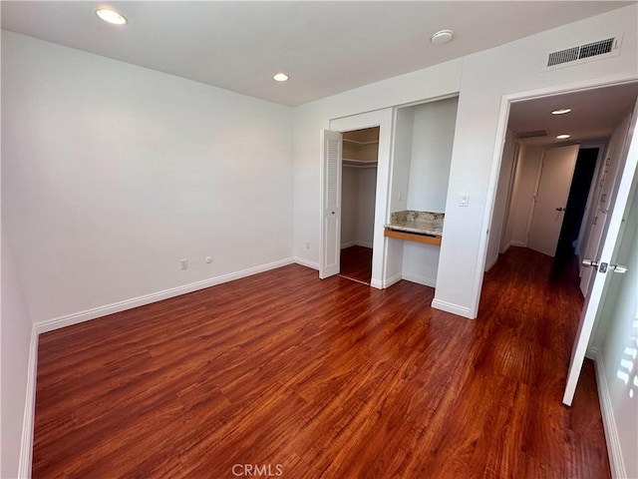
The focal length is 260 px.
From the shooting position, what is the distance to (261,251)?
4.07m

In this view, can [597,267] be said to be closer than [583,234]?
Yes

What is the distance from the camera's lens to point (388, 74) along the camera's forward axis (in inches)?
111

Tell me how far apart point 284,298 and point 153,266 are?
154cm

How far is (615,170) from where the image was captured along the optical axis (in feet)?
9.71

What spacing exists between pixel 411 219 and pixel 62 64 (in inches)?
156

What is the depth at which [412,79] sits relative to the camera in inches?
109

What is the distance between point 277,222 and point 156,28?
2.65 meters

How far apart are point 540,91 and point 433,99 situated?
90 centimetres

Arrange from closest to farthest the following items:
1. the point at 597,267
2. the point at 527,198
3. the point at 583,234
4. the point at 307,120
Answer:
the point at 597,267 < the point at 307,120 < the point at 583,234 < the point at 527,198

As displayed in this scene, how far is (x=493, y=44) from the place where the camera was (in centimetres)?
219

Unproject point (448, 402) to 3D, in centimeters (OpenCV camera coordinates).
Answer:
(84, 107, 171)

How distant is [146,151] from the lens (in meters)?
2.79

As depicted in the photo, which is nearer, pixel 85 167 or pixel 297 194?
pixel 85 167

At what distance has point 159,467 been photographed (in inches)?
51.4

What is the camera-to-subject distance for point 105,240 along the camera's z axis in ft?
8.66

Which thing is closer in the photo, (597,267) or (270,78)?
(597,267)

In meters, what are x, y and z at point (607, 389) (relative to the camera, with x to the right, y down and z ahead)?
(1.86, 0.97, 1.68)

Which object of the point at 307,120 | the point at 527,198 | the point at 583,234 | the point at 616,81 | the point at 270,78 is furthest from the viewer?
the point at 527,198

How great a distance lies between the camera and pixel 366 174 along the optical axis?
17.8ft

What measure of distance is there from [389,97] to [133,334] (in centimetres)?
359

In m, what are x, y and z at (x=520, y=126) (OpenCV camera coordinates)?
(2.87, -1.61, 3.71)

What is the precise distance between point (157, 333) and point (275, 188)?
8.17 feet
